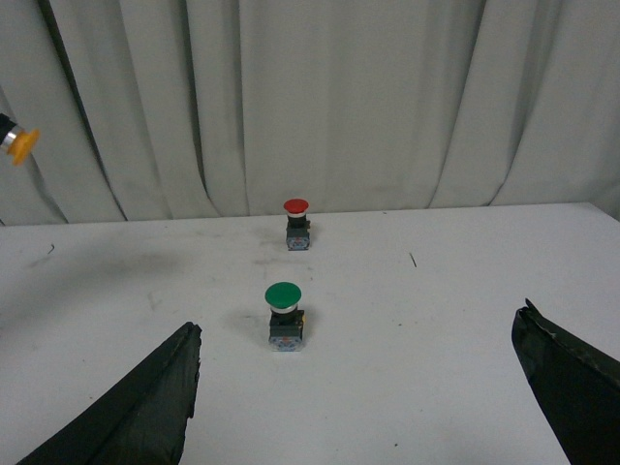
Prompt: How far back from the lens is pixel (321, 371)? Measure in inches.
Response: 16.2 inches

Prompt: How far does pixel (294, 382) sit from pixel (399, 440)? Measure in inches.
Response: 4.6 inches

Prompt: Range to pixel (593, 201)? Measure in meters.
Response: 0.729 meters

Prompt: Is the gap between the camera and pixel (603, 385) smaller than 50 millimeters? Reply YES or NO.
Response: NO

